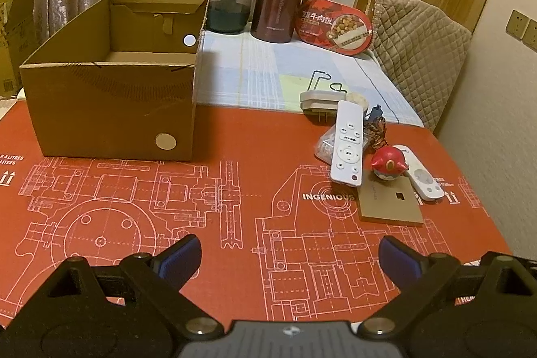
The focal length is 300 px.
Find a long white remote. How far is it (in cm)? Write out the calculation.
Pixel: (347, 148)
Edge pixels: (334, 142), (362, 144)
Apparent size = √((362 − 334)² + (144 − 142)²) = 28 px
True size ≈ 3.8 cm
Distance from the camera = focal length × true size / apparent size = 300 × 3.8 / 28 = 40.7 cm
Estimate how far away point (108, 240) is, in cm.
25.2
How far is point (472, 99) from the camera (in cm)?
96.4
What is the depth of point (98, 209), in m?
0.274
